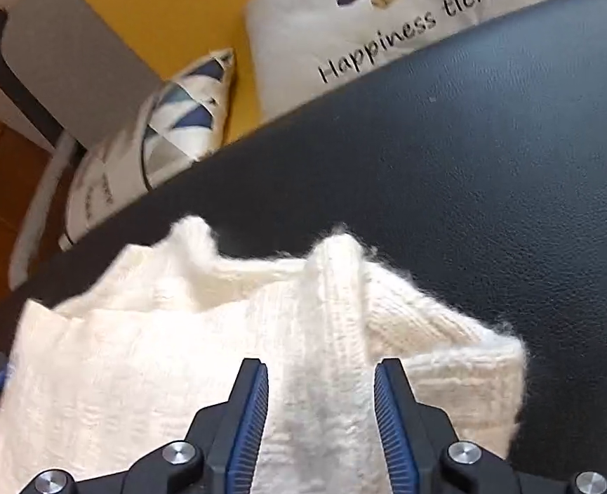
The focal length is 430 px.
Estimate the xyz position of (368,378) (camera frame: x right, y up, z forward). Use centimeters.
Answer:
(2.1, -4.4, 13.9)

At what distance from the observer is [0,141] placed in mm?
1344

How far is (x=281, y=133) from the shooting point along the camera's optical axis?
0.992 ft

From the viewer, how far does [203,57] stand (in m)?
0.784

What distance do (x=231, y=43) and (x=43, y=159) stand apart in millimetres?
1163

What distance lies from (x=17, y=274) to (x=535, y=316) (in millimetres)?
1007

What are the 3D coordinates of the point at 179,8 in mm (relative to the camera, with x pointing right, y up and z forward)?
(-244, 461, 725)

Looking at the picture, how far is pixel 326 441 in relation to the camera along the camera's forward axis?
13.7 centimetres

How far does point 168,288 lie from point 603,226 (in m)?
0.243

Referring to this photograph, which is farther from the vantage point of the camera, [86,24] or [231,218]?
[86,24]

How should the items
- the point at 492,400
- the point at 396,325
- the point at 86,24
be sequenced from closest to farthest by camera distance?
1. the point at 492,400
2. the point at 396,325
3. the point at 86,24

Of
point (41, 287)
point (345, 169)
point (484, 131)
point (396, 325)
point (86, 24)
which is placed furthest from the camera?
point (86, 24)

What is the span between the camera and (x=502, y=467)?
2.73 inches

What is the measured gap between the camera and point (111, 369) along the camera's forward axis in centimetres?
24.4

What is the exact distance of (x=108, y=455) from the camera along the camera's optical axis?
0.214m

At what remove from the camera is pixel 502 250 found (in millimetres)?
163

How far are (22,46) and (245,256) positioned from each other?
1.048 meters

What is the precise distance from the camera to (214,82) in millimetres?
755

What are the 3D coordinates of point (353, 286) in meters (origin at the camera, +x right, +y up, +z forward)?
(0.019, -0.015, 0.160)

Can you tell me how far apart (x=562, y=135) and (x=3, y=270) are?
62.89 inches

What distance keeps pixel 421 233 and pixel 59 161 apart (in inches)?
43.55

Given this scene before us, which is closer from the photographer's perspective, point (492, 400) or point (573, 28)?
point (492, 400)

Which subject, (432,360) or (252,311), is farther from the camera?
(252,311)
